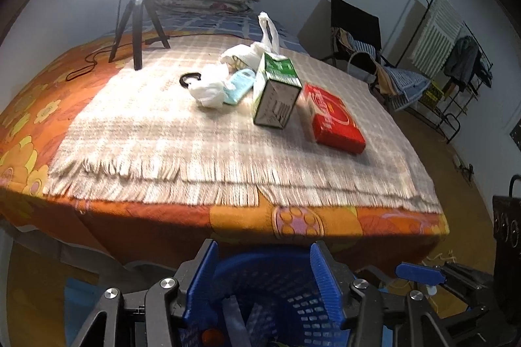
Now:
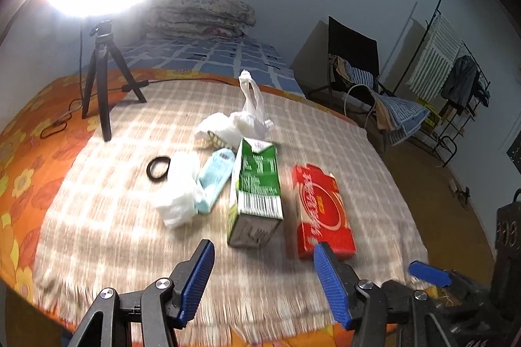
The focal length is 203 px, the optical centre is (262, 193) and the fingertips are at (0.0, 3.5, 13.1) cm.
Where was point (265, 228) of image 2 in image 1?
[287, 102]
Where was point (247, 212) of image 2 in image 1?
[273, 79]
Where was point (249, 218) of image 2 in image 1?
[275, 85]
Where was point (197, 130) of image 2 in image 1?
[223, 55]
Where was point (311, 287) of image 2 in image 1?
[330, 168]
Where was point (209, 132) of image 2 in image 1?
[234, 56]
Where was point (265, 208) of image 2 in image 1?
[287, 81]
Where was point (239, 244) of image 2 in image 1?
[264, 122]
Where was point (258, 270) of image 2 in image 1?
[282, 145]
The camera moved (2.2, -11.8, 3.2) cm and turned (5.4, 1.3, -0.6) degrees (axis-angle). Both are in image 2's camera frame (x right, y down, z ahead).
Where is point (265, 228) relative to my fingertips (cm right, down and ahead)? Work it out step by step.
Match in image 1: (287, 102)
Lens distortion: too large to triangulate
Depth by eye ≈ 18.9 cm
Right of the camera = (x − centre x) × depth / focal length = (265 − 262) × 18.9 / 203 = 0.3 cm
Down from the camera = (y − centre y) × depth / focal length = (228 − 193) × 18.9 / 203 = 3.3 cm
From the fingertips = (right, down, depth) − fingertips = (0.3, 3.3, 18.9) − (0.0, 3.5, 13.1) = (0.3, -0.2, 5.8) cm
Would the fingertips close on that exact spot? no
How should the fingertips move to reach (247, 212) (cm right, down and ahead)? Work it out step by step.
Match in image 1: (273, 79)
Lens distortion: too large to triangulate
Depth by eye ≈ 16.9 cm
Right of the camera = (x − centre x) × depth / focal length = (247 − 262) × 16.9 / 203 = -1.2 cm
Down from the camera = (y − centre y) × depth / focal length = (212 − 193) × 16.9 / 203 = 1.6 cm
From the fingertips = (right, down, depth) − fingertips = (-1.2, 1.6, 16.9) − (0.0, 3.5, 13.1) = (-1.2, -1.9, 3.8) cm
Would the fingertips close on that exact spot? no
